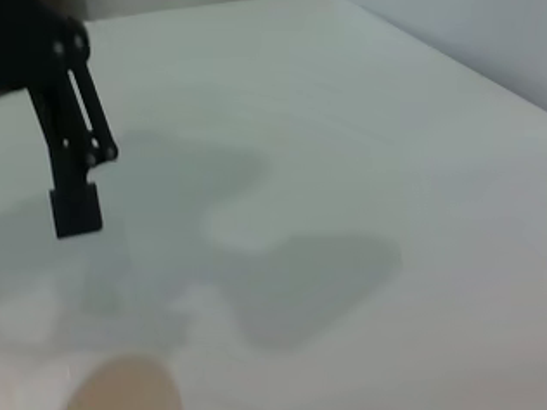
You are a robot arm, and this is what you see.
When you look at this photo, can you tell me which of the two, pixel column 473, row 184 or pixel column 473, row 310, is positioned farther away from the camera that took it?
pixel column 473, row 184
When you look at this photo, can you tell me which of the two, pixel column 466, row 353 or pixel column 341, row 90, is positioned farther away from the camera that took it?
pixel column 341, row 90
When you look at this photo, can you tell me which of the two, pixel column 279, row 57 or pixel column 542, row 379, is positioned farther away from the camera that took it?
pixel column 279, row 57
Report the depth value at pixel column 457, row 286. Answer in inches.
19.3 in
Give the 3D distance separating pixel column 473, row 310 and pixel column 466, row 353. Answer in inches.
1.3 in
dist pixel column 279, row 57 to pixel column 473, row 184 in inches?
8.4 in
